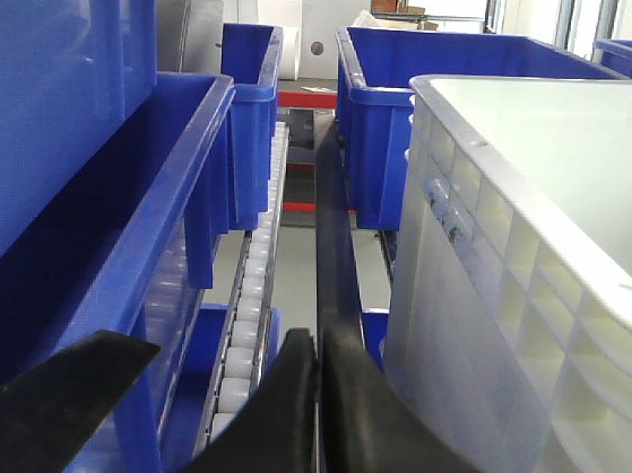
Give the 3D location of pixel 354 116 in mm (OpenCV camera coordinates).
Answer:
(42, -132, 611)

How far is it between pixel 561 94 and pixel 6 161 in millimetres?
324

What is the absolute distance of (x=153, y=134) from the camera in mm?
539

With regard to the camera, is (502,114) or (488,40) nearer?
(502,114)

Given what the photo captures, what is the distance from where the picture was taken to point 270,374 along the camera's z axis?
95 millimetres

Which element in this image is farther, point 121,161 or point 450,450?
point 121,161

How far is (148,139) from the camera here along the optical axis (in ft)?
1.775

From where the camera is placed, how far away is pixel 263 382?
0.093 m

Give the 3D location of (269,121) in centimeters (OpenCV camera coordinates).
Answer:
(-5.1, -12.6, 60.5)

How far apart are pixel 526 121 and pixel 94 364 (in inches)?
11.97

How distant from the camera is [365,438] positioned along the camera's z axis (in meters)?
0.076

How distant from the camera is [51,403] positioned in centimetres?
17.1

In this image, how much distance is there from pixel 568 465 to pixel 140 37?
44.6cm

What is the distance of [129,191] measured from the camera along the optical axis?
1.846 feet

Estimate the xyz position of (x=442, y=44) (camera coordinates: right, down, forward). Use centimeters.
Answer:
(22.5, -34.2, 98.3)

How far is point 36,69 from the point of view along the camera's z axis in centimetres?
28.3

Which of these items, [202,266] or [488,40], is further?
[488,40]

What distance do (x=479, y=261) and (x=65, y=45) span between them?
0.849 ft

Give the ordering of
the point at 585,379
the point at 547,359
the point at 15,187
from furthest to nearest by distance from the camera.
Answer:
the point at 15,187, the point at 547,359, the point at 585,379

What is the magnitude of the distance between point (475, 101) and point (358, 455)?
32.3cm

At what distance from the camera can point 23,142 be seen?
0.890ft

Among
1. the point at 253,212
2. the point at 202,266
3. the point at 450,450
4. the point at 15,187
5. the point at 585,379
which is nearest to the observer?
the point at 450,450

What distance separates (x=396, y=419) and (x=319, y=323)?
388 mm
